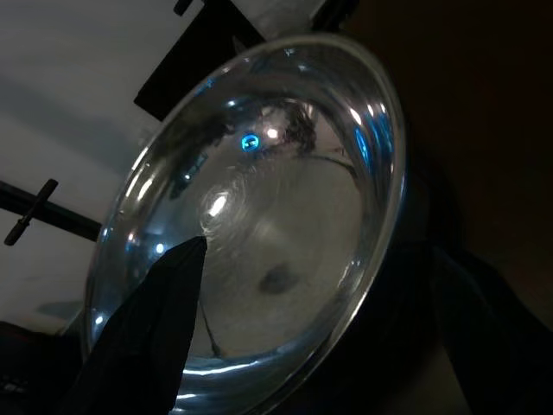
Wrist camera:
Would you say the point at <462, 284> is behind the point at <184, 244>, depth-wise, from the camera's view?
nope

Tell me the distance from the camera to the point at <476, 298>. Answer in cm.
7.9 cm

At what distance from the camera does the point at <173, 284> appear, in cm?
8.3 cm

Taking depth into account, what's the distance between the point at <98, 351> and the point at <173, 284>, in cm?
2.1 cm

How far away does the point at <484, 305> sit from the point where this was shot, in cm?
7.9 cm

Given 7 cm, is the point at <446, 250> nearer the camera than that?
nope

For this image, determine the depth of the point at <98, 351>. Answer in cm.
6.7 cm

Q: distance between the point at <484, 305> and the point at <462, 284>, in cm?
0.6 cm

